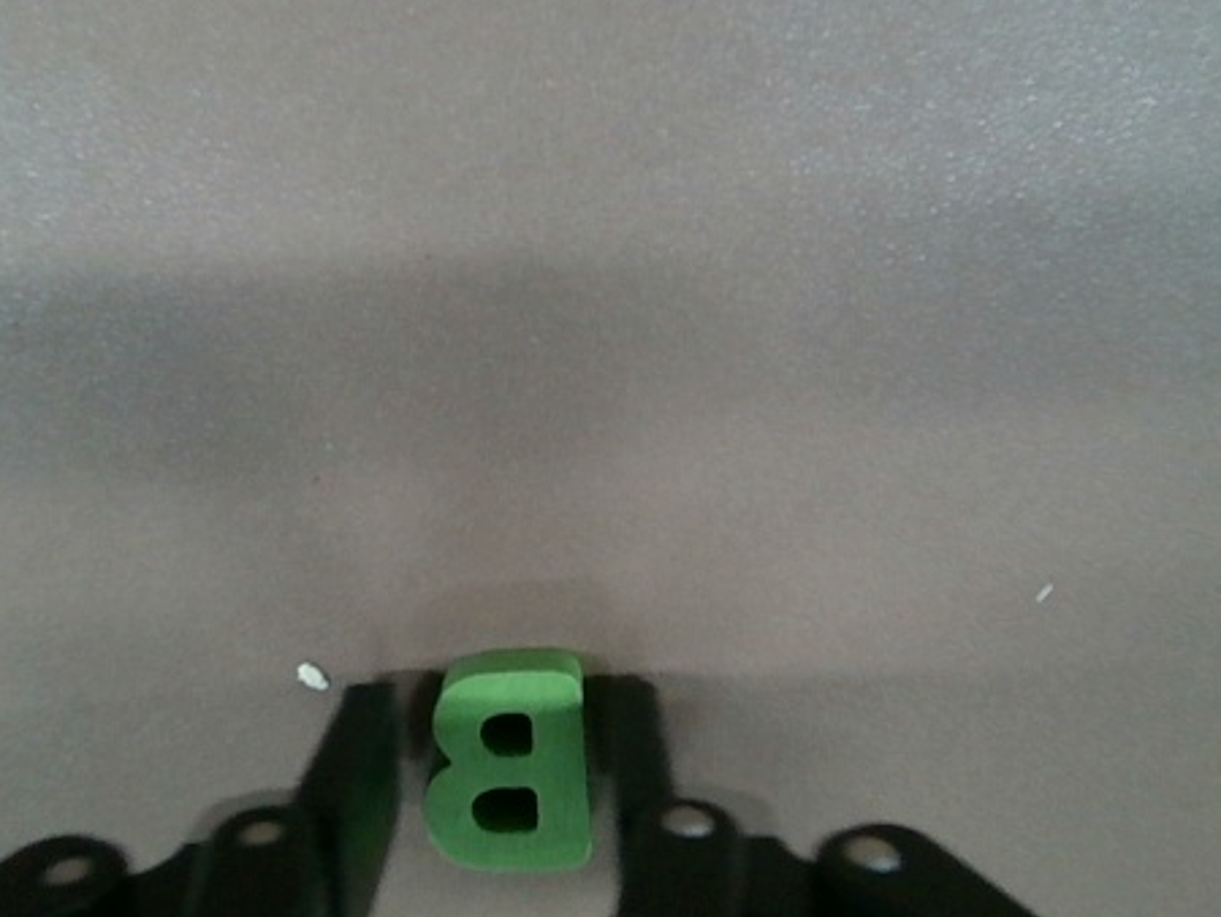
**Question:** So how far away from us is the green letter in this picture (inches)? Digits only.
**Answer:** 6.2

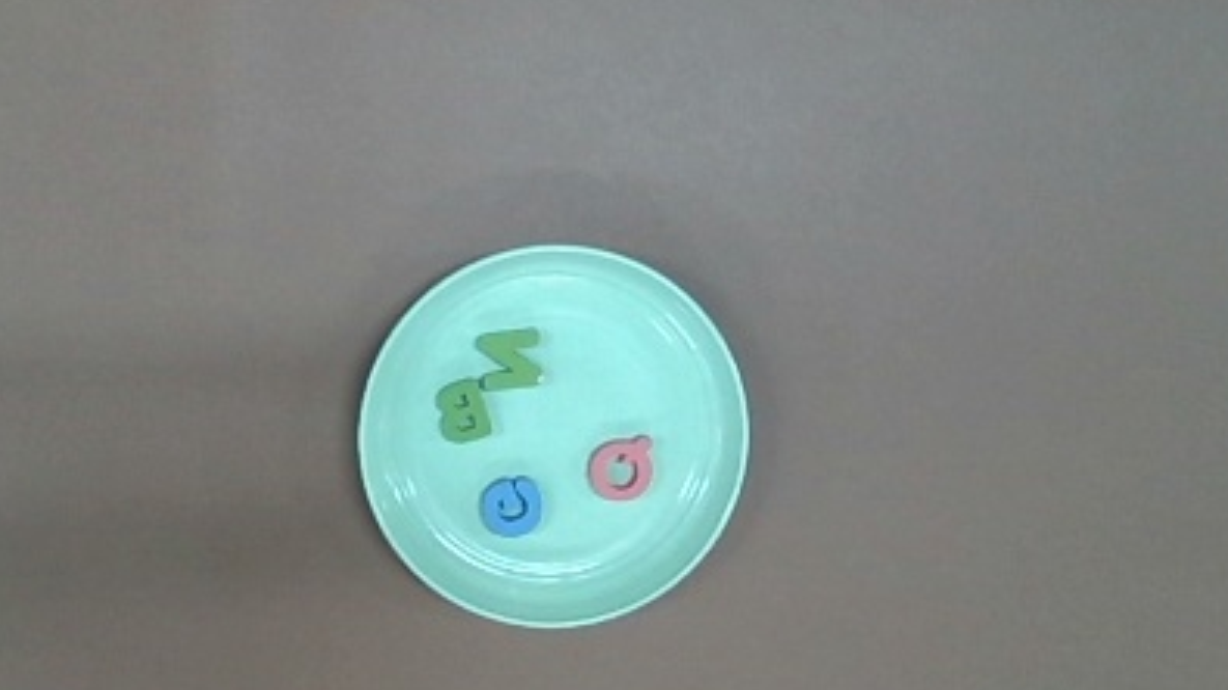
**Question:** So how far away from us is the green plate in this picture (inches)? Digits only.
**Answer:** 24.7

